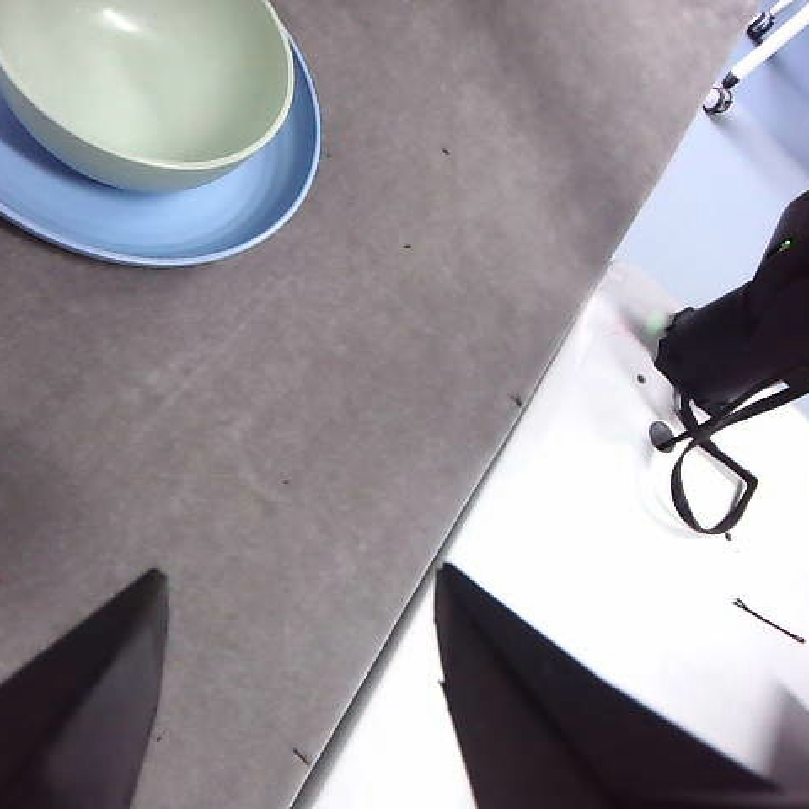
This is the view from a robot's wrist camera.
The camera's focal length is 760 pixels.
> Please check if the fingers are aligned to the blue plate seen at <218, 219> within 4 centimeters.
no
